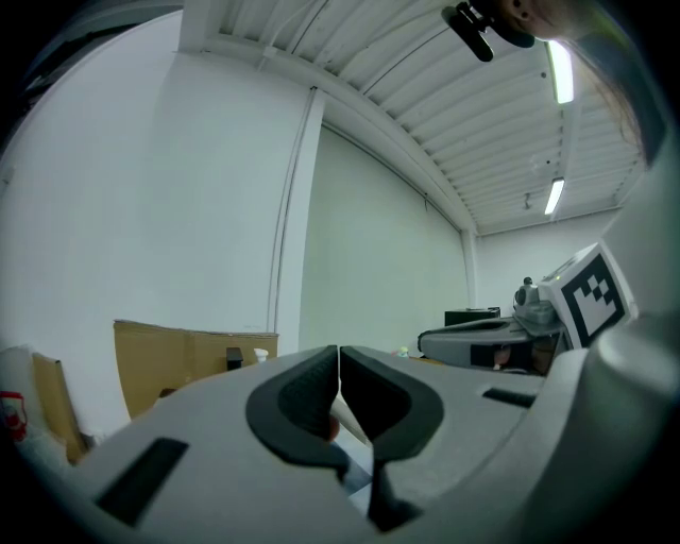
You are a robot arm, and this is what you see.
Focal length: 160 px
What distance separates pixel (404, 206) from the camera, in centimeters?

173.2cm

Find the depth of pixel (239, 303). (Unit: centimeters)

52.8cm

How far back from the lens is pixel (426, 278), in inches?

72.1in

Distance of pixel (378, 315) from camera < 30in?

no

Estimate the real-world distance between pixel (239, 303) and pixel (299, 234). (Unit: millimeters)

369mm

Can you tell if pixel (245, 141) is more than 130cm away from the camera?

no

